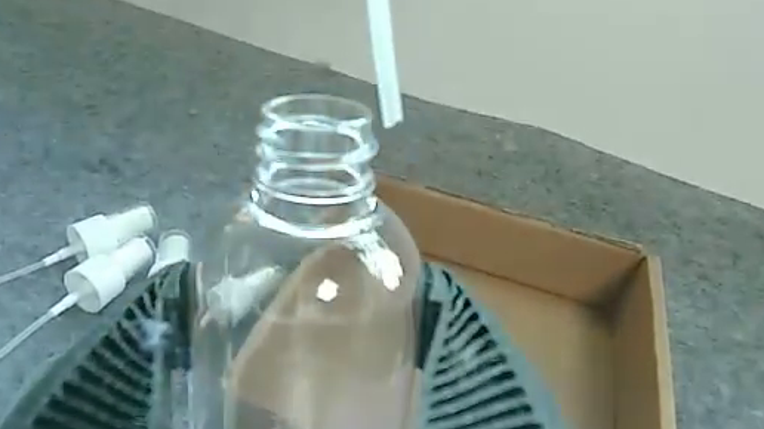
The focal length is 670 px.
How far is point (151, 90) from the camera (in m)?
0.481
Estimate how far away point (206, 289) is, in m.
0.111
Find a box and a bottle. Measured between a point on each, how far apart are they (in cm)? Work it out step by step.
Box: at (578, 299), depth ≈ 33.8 cm
Bottle: at (305, 321), depth ≈ 10.4 cm
Offset in the image plane ≈ 14.1 cm
Depth offset = 33.8 - 10.4 = 23.4 cm
Distance = √(offset in the image plane² + depth offset²) = √(14.1² + 23.4²) = 27.3 cm
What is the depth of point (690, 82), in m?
0.418
